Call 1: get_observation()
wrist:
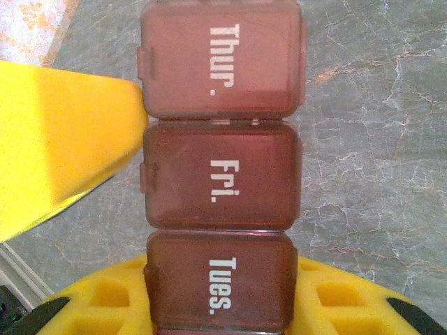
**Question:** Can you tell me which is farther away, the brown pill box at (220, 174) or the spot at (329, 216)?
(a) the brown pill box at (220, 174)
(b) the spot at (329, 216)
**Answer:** (b) the spot at (329, 216)

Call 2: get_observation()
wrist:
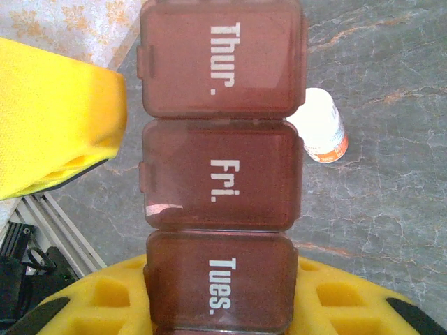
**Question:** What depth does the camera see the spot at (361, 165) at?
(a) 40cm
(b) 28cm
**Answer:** (b) 28cm

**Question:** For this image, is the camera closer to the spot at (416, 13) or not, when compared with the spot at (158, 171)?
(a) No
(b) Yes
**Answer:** (a) No

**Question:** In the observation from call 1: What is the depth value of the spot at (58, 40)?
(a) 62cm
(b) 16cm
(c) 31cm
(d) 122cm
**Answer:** (a) 62cm

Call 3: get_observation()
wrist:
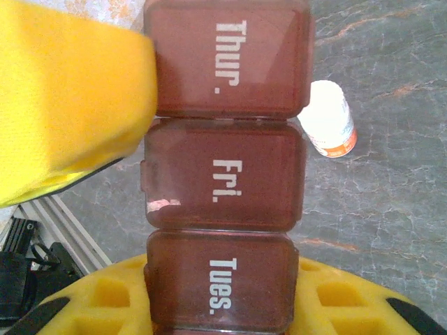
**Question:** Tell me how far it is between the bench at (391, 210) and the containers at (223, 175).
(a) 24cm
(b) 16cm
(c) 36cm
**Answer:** (a) 24cm

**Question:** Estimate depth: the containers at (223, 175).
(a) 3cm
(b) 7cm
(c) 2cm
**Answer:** (b) 7cm

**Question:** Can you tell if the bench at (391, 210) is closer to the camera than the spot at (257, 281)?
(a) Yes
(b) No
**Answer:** (b) No

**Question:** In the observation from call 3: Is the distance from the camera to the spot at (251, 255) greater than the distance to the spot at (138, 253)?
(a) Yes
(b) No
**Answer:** (b) No

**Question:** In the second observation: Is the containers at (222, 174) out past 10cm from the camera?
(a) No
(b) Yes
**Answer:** (a) No

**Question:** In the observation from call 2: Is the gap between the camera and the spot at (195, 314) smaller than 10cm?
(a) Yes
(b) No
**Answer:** (a) Yes

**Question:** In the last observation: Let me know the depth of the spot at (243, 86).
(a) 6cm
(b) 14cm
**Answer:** (a) 6cm

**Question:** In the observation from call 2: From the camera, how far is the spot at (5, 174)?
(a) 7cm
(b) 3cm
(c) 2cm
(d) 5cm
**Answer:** (a) 7cm

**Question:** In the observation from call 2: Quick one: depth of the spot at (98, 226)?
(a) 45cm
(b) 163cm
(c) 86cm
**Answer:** (a) 45cm

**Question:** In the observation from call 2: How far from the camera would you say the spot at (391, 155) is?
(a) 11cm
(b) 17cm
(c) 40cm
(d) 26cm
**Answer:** (d) 26cm

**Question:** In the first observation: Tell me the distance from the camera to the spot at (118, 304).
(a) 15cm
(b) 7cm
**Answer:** (b) 7cm

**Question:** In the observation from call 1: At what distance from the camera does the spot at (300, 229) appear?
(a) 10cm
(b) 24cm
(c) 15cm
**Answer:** (b) 24cm

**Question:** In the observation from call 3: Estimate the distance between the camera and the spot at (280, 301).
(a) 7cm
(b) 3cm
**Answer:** (a) 7cm

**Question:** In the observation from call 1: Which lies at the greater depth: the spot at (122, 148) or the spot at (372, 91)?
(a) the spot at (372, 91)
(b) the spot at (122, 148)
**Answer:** (a) the spot at (372, 91)

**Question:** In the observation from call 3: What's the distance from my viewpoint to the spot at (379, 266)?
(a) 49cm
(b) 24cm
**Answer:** (b) 24cm

